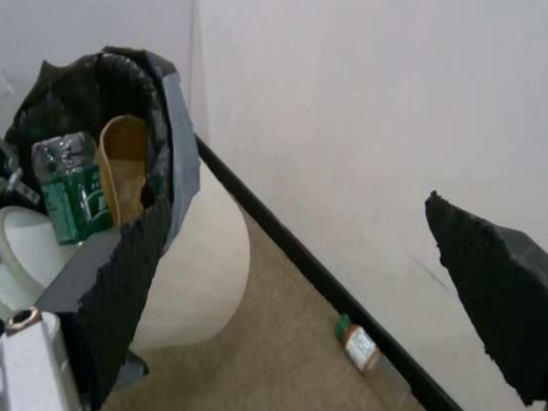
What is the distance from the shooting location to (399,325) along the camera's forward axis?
2.154 ft

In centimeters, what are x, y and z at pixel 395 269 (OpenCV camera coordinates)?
(24.5, 9.7, 63.3)

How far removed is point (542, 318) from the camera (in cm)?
7.5

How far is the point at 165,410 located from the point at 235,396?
4.73 inches

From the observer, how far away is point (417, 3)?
50.0cm

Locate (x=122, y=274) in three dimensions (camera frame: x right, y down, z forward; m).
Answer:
(-0.043, 0.015, 0.090)

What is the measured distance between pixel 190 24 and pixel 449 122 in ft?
2.478

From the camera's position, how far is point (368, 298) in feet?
2.296

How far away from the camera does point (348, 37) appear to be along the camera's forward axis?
0.597 metres

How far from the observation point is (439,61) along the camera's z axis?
19.53 inches

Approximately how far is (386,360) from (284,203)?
14.49 inches

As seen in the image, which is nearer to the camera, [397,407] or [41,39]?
[397,407]

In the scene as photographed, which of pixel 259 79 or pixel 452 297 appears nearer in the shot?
pixel 452 297

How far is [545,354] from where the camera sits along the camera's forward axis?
75 mm

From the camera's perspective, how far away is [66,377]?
0.227ft

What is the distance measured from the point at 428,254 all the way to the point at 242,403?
39.4 centimetres

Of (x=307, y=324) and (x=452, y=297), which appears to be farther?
(x=307, y=324)

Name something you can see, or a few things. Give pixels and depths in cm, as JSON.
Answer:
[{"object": "baseboard", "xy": [329, 281], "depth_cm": 75.9}]
